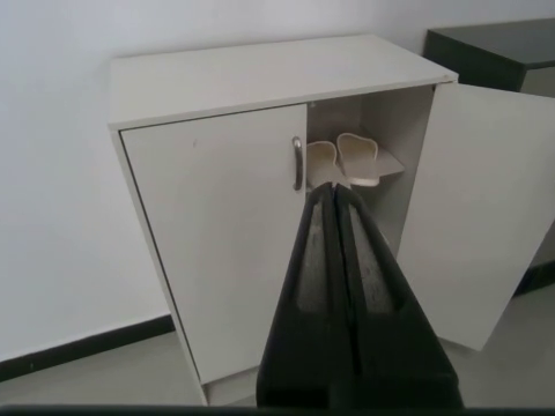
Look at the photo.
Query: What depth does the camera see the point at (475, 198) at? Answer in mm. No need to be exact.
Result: 691 millimeters
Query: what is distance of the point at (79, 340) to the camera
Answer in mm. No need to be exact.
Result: 1065 millimeters
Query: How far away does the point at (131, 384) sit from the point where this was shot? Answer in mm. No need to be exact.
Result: 1043 millimeters
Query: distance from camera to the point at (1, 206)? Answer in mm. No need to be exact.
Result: 796 millimeters
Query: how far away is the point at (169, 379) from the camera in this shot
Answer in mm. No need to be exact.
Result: 1052 millimeters
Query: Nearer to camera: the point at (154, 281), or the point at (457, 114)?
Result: the point at (457, 114)
